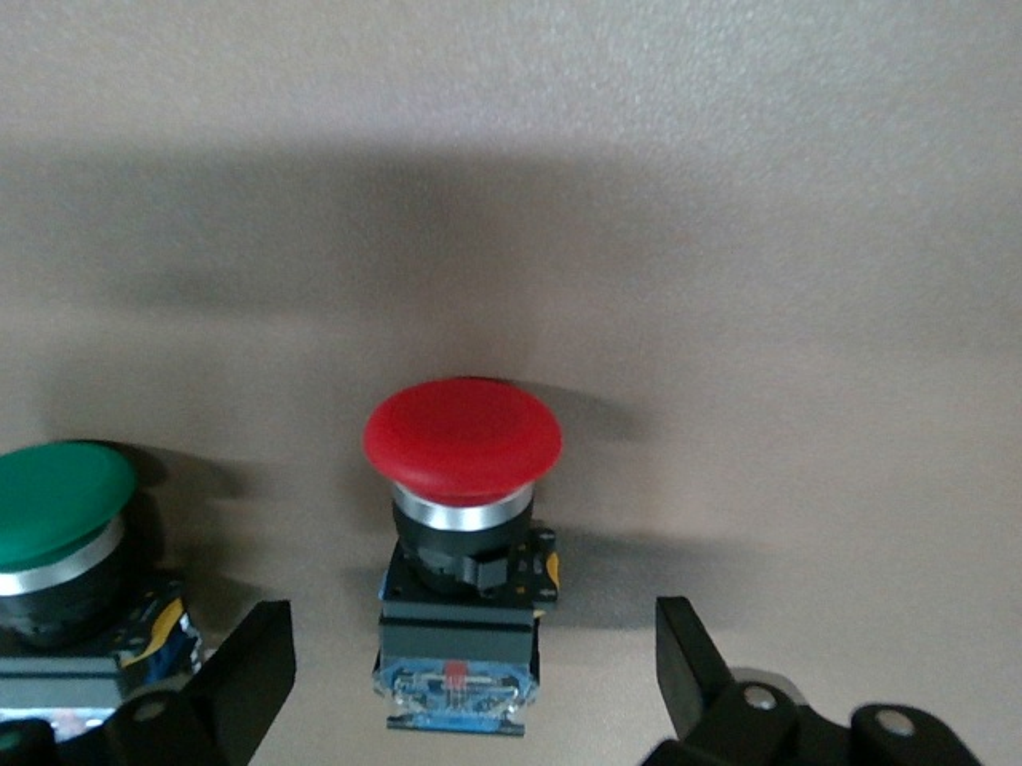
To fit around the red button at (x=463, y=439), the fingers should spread 38 millimetres.
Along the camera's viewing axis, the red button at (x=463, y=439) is 119 millimetres out.
